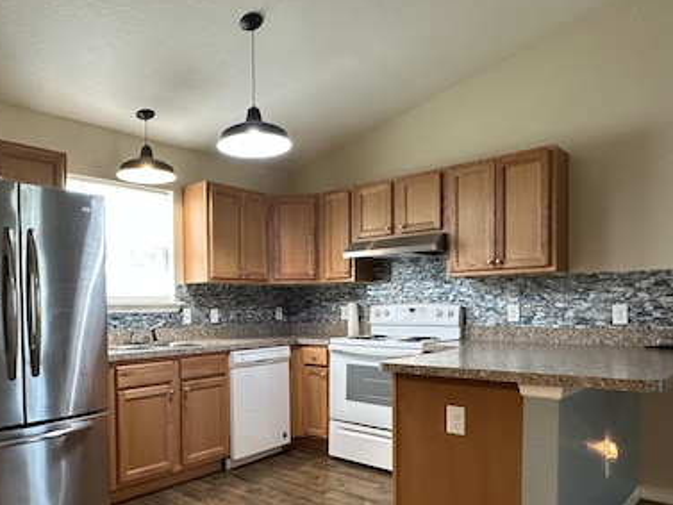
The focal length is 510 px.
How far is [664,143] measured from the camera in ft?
11.4

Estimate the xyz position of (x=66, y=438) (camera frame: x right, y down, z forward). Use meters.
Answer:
(-1.40, 0.96, 2.36)

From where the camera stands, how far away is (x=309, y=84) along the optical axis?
12.4 ft

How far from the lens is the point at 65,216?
8.19 feet

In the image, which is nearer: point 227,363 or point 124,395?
point 124,395

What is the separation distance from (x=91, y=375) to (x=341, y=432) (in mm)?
1967

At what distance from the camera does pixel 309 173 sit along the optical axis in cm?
515

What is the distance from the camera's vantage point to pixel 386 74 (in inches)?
153

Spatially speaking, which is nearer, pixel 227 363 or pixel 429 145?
pixel 227 363

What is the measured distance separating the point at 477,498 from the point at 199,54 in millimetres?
2831

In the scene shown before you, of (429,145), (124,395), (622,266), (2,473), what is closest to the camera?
(2,473)

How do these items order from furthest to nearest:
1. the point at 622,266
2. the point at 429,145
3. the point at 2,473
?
the point at 429,145
the point at 622,266
the point at 2,473

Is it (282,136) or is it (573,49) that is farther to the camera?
(573,49)

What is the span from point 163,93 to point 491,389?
2.74m

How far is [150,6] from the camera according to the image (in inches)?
104

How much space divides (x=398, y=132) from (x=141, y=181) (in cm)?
223

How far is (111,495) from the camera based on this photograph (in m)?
2.81

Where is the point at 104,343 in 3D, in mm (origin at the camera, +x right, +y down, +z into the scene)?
(-1293, 504, 2622)

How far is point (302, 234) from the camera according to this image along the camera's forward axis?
4.56m

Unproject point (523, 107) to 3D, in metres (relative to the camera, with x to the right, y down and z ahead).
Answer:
(1.26, -0.97, 3.95)

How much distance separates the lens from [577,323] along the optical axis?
358 centimetres

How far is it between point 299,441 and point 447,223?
2.14 meters

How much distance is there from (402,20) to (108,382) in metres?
2.76
